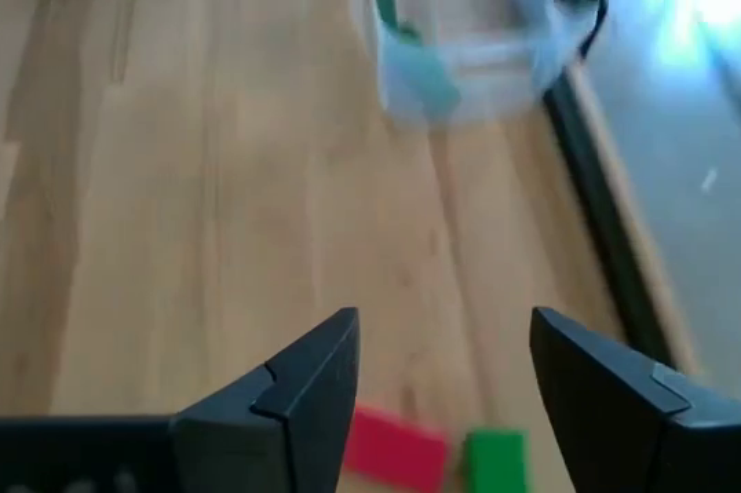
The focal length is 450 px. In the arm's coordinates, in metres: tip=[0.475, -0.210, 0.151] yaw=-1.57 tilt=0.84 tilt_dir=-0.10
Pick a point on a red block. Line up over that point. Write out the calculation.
Red block: at (393, 445)
Where the gripper would land: (394, 410)
Offset right in the image ≈ -0.001 m
Offset up in the image ≈ -0.019 m
Image right, in the arm's axes = (cos(yaw), sin(yaw)) = (cos(-1.57), sin(-1.57)) = (0.001, -1.000)
Image up, in the arm's axes = (-sin(yaw), cos(yaw)) = (1.000, 0.001)
Move = offset right × image right + offset up × image up = -0.001 × (0.001, -1.000) + (-0.019) × (1.000, 0.001) = (-0.019, 0.001) m
Goal = tip + move = (0.475, -0.210) + (-0.019, 0.001) = (0.456, -0.209) m
Length of the move = √((-0.019)² + 0.001²) = 0.019 m
Lined up to begin with (within 0.02 m)? 0.019 < 0.02, so yes
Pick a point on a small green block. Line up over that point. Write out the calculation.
Small green block: at (495, 456)
Where the gripper would land: (394, 410)
Offset right in the image ≈ 0.049 m
Offset up in the image ≈ -0.024 m
Image right, in the arm's axes = (cos(yaw), sin(yaw)) = (cos(-1.57), sin(-1.57)) = (0.001, -1.000)
Image up, in the arm's axes = (-sin(yaw), cos(yaw)) = (1.000, 0.001)
Move = offset right × image right + offset up × image up = 0.049 × (0.001, -1.000) + (-0.024) × (1.000, 0.001) = (-0.024, -0.049) m
Goal = tip + move = (0.475, -0.210) + (-0.024, -0.049) = (0.451, -0.259) m
Length of the move = √((-0.024)² + (-0.049)²) = 0.055 m
Lined up to begin with (within 0.02 m)? 0.055 ≥ 0.02, so no
